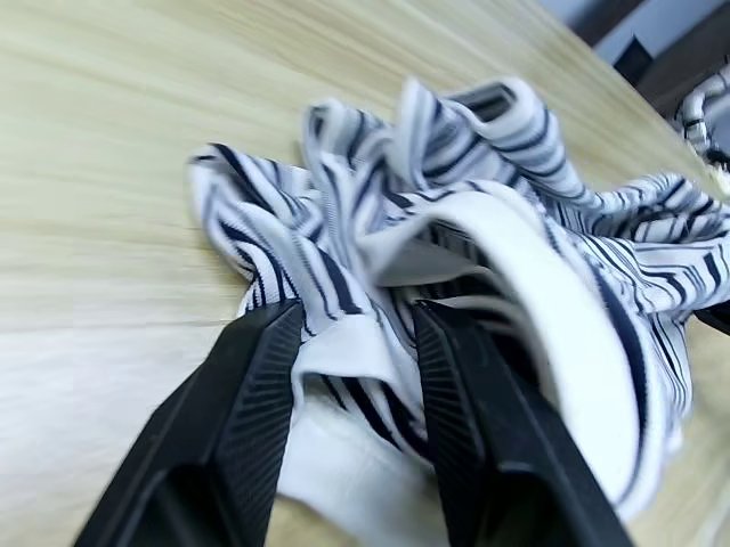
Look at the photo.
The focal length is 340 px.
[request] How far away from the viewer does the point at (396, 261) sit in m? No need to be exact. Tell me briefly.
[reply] The depth at the point at (396, 261) is 0.10 m.
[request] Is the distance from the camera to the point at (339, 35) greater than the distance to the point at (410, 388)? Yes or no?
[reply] Yes
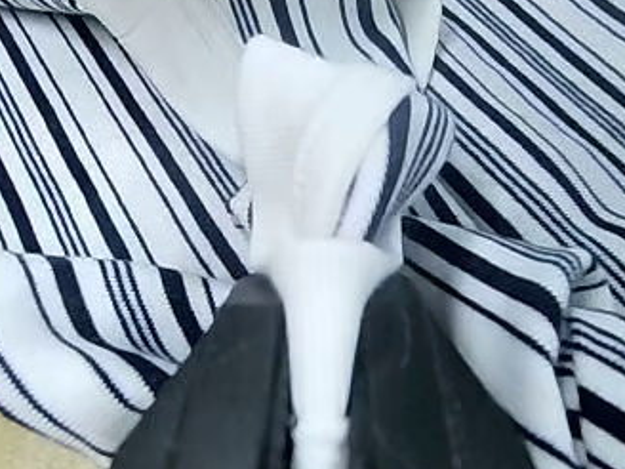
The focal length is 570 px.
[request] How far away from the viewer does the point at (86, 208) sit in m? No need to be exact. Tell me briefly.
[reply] The depth at the point at (86, 208) is 0.14 m.
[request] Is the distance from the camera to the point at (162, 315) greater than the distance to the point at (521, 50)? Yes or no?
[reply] No
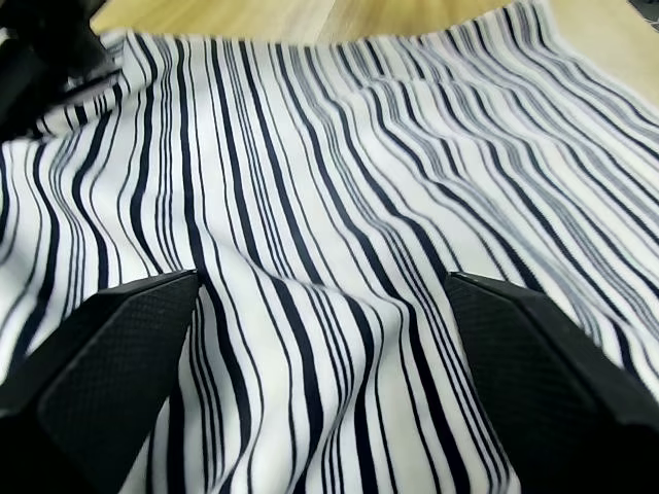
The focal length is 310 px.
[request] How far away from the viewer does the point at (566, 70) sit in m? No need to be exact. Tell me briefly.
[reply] The depth at the point at (566, 70) is 0.18 m.
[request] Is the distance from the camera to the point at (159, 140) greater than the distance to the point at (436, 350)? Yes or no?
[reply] Yes
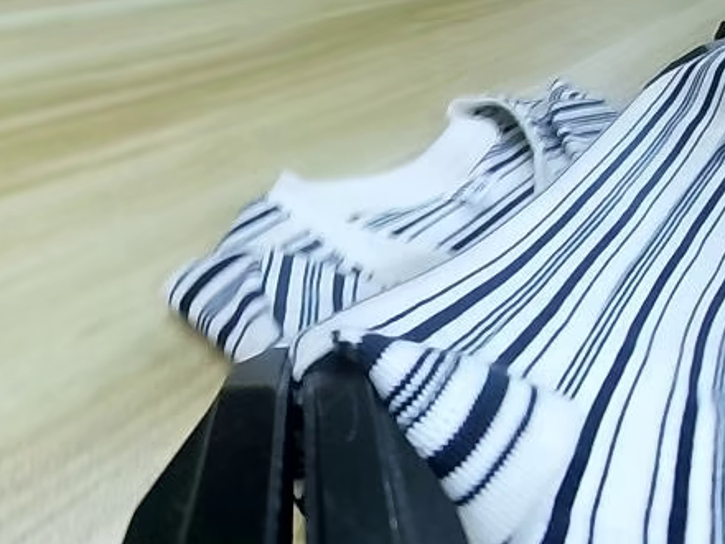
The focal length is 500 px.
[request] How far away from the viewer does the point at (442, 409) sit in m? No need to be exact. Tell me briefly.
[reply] The depth at the point at (442, 409) is 0.08 m.
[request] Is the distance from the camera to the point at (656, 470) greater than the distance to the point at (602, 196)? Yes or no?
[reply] No
